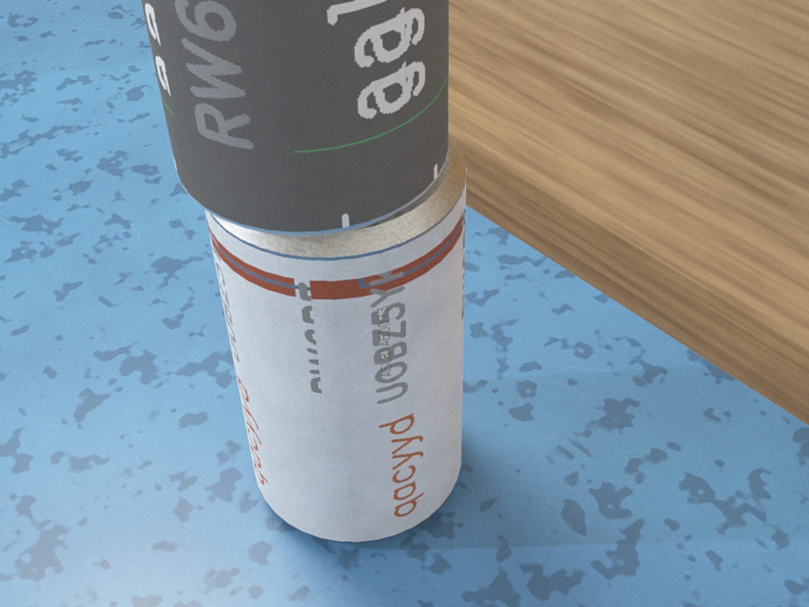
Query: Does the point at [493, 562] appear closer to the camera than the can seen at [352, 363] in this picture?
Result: no
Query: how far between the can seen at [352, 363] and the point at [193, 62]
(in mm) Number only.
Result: 89
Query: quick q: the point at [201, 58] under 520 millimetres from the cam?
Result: yes
